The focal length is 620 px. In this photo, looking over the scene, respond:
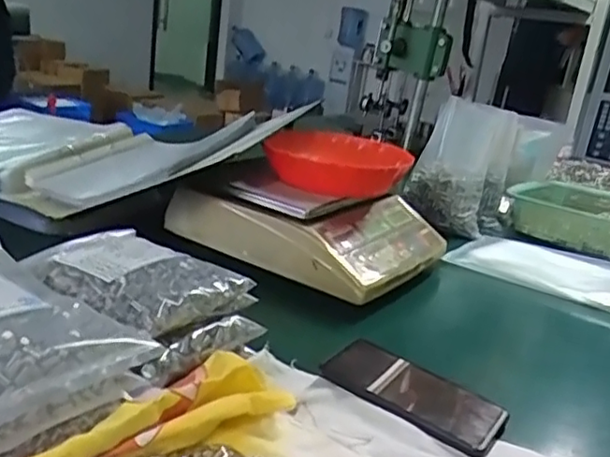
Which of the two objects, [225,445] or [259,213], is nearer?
[225,445]

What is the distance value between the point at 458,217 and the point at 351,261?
1.180ft

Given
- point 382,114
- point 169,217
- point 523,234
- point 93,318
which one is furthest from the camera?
point 382,114

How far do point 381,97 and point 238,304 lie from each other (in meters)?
1.38

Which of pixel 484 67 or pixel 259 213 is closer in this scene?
pixel 259 213

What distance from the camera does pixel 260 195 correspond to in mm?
792

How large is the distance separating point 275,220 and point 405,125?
4.062ft

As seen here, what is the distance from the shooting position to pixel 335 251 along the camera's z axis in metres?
0.76

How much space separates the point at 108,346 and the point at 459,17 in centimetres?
155.8

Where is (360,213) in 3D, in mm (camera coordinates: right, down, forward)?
(74, -19, 833)

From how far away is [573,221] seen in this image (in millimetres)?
1044

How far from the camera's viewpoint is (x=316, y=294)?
2.534 ft

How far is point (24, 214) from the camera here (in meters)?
0.86

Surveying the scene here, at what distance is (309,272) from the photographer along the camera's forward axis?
76.5 centimetres

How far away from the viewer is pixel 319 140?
0.99 m

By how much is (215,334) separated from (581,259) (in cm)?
66.7

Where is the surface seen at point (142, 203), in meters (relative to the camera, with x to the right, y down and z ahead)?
(-0.284, -0.043, 1.092)

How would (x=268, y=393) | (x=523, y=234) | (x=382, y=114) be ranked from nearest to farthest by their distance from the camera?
(x=268, y=393) → (x=523, y=234) → (x=382, y=114)

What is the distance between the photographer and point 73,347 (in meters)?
0.41

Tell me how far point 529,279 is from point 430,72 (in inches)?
35.27

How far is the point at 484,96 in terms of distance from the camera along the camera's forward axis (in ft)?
6.80

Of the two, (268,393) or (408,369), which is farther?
(408,369)

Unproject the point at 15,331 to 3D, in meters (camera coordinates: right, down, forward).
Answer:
(-0.188, 0.067, 0.405)
